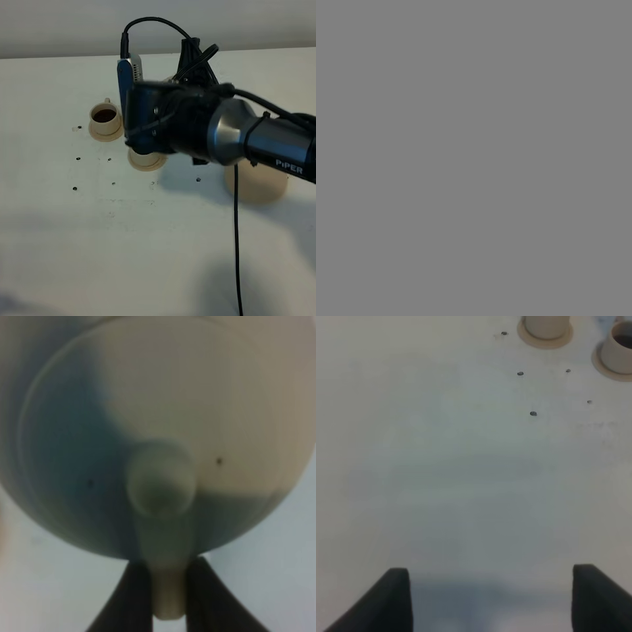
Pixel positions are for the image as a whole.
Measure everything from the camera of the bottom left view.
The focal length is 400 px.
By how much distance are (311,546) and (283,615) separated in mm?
142

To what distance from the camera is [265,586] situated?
55.4 cm

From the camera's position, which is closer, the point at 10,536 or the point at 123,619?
the point at 123,619

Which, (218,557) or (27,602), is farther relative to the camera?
(218,557)

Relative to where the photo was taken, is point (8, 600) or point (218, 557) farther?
point (218, 557)

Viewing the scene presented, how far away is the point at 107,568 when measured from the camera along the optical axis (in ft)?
1.40

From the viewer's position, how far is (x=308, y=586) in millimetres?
511

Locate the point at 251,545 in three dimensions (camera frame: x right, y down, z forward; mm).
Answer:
(120, 93, 523)

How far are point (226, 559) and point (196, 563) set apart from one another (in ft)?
1.53

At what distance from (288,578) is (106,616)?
19.09 inches

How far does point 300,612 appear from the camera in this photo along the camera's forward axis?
54.0 centimetres

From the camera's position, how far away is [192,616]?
101 millimetres

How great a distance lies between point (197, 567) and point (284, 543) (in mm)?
413

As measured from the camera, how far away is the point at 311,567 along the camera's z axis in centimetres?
49.3

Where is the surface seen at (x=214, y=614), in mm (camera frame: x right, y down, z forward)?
(12, 29, 85)

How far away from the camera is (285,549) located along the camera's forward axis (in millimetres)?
498

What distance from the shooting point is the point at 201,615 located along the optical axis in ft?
0.29
